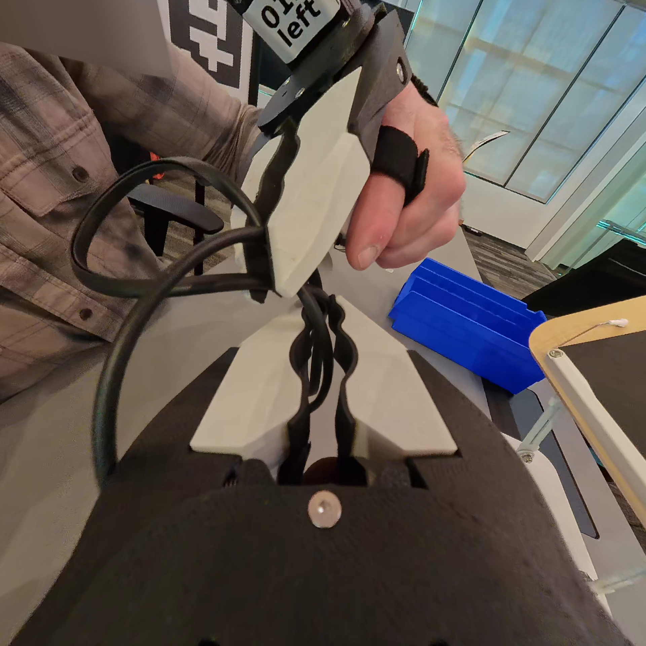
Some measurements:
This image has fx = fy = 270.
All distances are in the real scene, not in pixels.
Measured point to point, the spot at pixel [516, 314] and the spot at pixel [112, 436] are 75.1 cm apart.
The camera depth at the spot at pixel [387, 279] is 74.3 cm.
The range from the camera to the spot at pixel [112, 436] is 6.6 cm.
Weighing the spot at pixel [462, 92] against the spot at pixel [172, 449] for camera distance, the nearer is the spot at pixel [172, 449].
